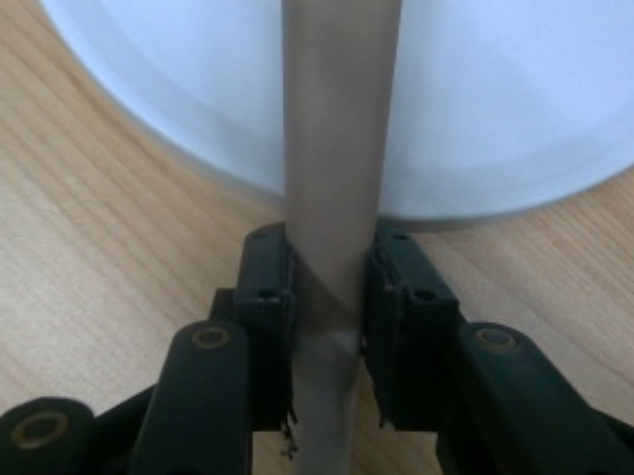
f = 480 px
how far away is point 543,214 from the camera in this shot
It's 130 millimetres away.
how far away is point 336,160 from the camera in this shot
It's 75 millimetres away.
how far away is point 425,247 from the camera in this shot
It's 125 millimetres away.
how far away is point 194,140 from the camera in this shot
It's 113 millimetres away.
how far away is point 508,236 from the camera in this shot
It's 128 millimetres away.
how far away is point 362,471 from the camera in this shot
It's 102 millimetres away.
